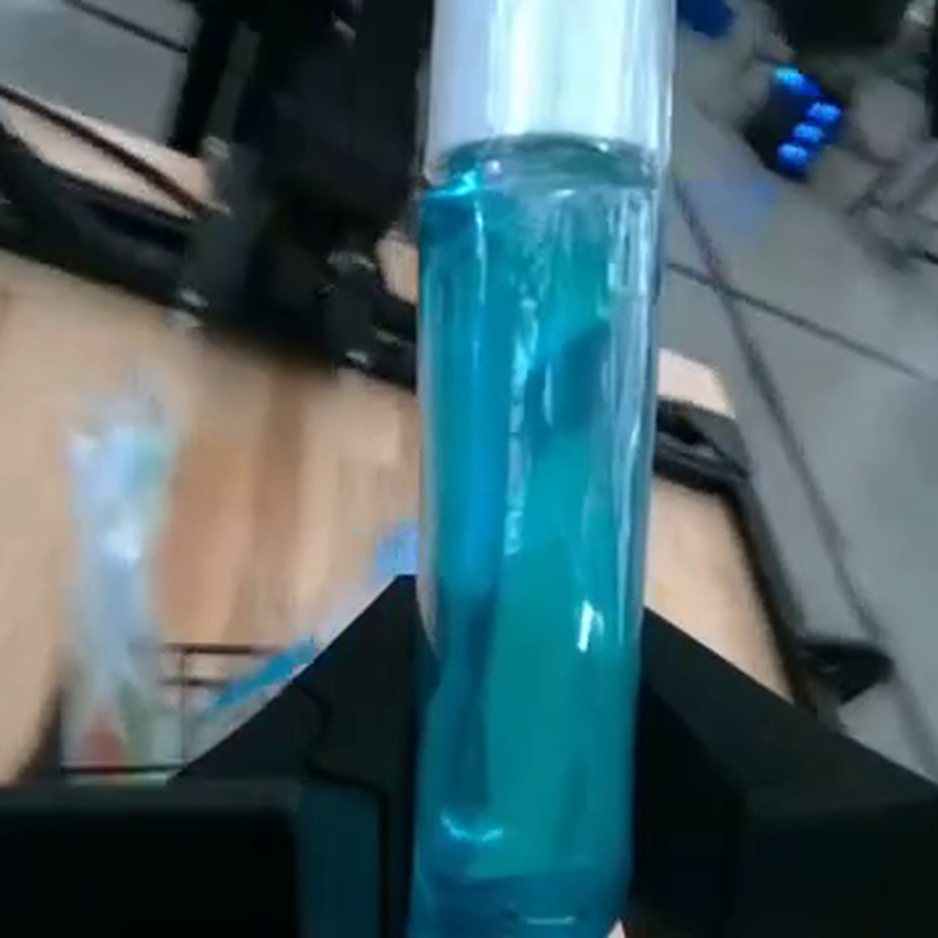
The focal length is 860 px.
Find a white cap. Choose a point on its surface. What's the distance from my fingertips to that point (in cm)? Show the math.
Where the fingertips would meet: pixel (501, 612), depth: about 10.9 cm
White cap: pixel (551, 56), depth: about 7.2 cm
Forward = object depth - fingertip depth = 7.2 - 10.9 = -3.7 cm
Right of the fingertips: about 0.1 cm
Down from the fingertips: about -5.3 cm
Straight-line distance = sqrt(forward^2 + right^2 + down^2) = sqrt((-3.7)^2 + 0.1^2 + (-5.3)^2) = 6.5 cm
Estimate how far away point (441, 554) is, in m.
0.072
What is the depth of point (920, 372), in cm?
362.7
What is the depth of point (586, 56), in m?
0.072
